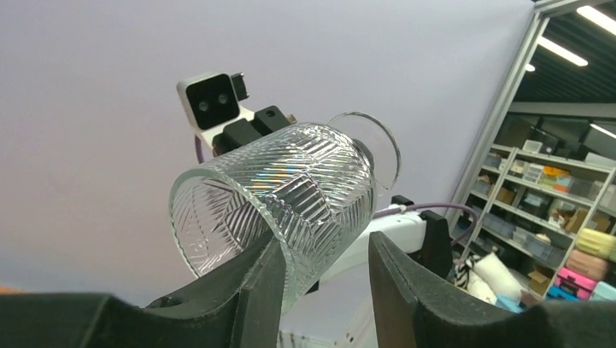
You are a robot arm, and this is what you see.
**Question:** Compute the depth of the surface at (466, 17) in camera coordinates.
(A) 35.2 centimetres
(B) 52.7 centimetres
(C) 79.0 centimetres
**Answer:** C

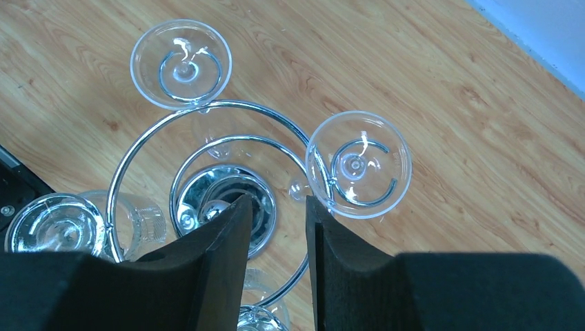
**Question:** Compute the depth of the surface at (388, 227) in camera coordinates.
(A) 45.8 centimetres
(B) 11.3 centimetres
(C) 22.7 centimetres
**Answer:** A

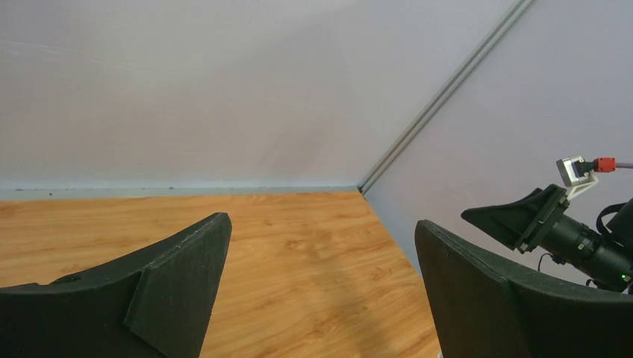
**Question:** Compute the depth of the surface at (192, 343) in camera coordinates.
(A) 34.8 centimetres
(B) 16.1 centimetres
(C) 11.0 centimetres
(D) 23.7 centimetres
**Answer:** C

